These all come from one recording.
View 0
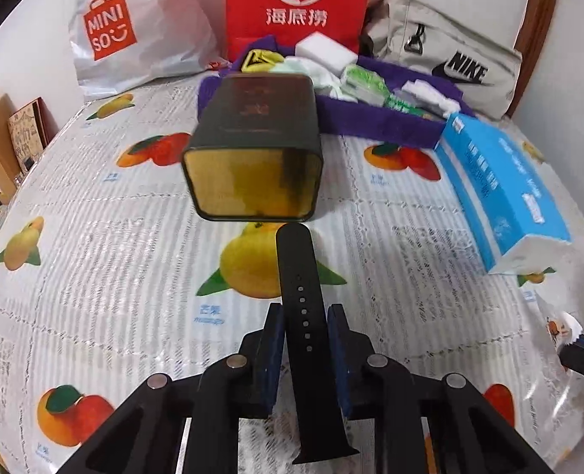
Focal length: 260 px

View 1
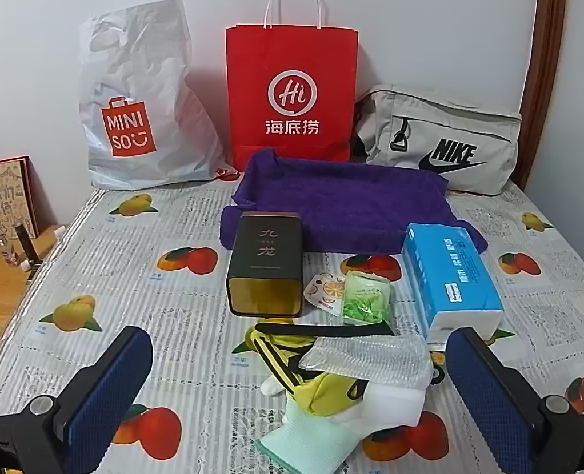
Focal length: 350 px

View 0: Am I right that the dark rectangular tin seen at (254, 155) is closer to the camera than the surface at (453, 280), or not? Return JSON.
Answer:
{"estimate": true}
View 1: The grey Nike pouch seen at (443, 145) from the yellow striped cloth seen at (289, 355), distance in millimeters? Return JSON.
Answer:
{"estimate_mm": 499}
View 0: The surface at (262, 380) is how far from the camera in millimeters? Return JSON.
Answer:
{"estimate_mm": 72}
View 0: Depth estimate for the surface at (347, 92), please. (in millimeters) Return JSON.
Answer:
{"estimate_mm": 251}
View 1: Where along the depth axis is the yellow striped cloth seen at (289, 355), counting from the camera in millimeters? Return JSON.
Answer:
{"estimate_mm": 300}
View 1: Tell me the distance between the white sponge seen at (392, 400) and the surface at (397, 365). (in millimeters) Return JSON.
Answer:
{"estimate_mm": 31}
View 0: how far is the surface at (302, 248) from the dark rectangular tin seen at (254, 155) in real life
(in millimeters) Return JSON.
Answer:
{"estimate_mm": 58}
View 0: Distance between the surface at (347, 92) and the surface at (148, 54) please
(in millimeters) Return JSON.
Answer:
{"estimate_mm": 289}
